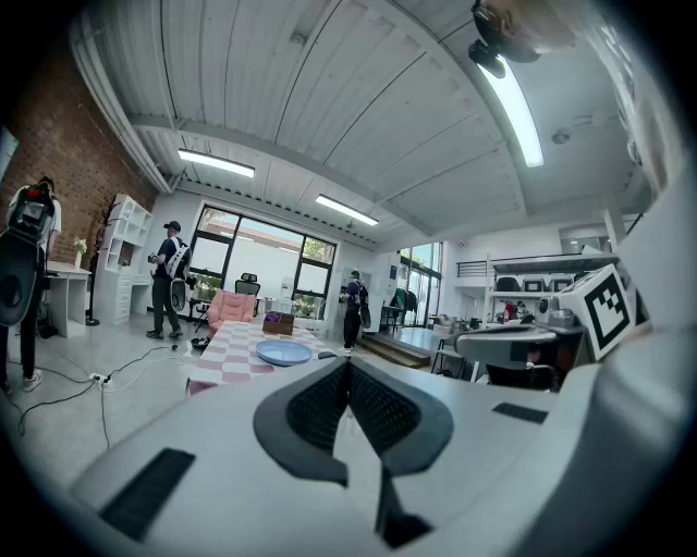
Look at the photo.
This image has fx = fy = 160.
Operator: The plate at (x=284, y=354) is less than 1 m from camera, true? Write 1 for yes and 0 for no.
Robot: 1
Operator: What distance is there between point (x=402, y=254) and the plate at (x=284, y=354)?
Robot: about 5.6 m
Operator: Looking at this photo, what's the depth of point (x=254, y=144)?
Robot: about 1.6 m
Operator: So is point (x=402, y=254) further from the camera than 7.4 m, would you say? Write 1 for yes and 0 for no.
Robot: 0
